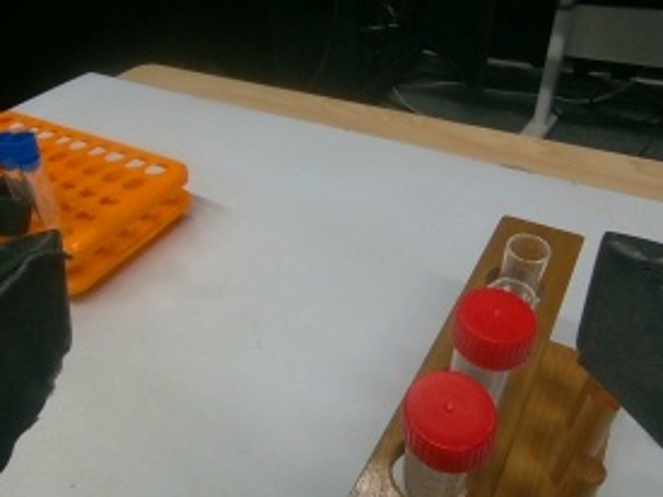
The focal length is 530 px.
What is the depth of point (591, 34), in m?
1.481
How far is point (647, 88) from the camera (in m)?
1.825
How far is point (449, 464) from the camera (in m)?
0.116
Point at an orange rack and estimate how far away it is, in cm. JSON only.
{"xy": [119, 184], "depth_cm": 37.7}
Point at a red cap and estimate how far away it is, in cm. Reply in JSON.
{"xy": [449, 411], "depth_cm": 11.8}
